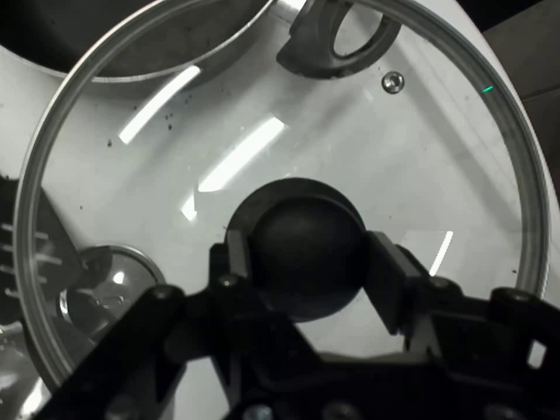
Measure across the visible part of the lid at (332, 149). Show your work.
True size ≈ 24.9 cm
Edge pixels: (16, 209), (523, 114)
Size in the image = √((523 - 16)² + (209 - 114)²) = 516 px
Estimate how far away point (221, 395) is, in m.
0.396
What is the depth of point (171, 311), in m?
0.110
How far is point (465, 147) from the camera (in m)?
0.366
